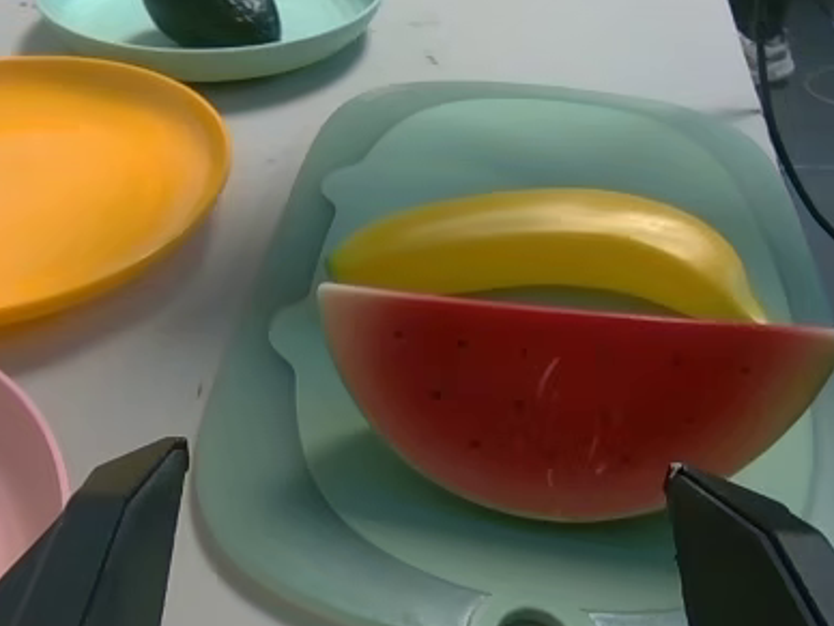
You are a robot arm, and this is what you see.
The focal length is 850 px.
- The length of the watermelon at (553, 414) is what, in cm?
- That's around 10.8 centimetres.
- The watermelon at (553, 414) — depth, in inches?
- Looks like 8.5 inches.
